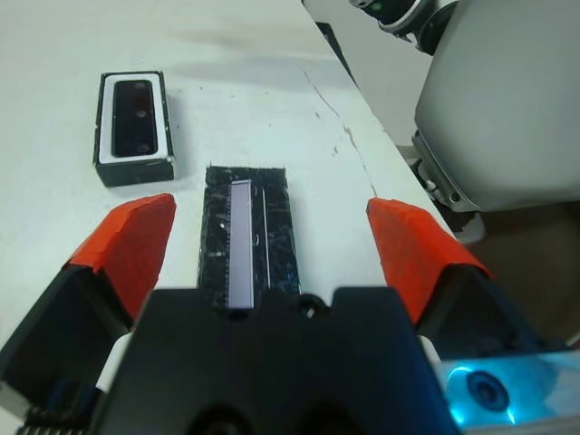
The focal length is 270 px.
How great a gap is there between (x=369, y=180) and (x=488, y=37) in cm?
13.1

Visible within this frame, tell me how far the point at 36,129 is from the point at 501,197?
36.4 cm

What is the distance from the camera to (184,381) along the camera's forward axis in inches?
1.75

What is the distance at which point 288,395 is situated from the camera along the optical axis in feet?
0.139

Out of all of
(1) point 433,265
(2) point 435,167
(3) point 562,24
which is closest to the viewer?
(1) point 433,265

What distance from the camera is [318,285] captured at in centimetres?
16.9

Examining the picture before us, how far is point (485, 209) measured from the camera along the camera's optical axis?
9.00 inches

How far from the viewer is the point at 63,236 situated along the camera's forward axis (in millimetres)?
166

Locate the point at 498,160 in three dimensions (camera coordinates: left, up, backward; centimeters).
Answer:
(-16.8, 5.0, -20.1)

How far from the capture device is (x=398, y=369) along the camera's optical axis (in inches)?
1.78

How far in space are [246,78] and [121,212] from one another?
9.32 inches

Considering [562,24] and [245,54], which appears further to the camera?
[245,54]

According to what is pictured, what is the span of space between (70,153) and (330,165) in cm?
19.9

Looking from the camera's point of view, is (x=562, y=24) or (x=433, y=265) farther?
(x=562, y=24)

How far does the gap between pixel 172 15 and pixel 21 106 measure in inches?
8.29

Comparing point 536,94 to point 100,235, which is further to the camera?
point 536,94

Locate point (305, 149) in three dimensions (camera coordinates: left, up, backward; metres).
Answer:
(-0.028, 0.067, -0.231)

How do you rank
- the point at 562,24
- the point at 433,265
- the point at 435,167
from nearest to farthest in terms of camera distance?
the point at 433,265, the point at 562,24, the point at 435,167

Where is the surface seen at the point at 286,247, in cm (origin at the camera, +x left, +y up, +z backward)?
(-0.8, -1.1, -14.9)

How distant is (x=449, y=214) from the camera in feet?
0.923

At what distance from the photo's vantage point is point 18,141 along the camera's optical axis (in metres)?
0.201

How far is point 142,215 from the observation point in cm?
9.7

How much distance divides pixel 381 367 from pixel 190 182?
0.181 metres
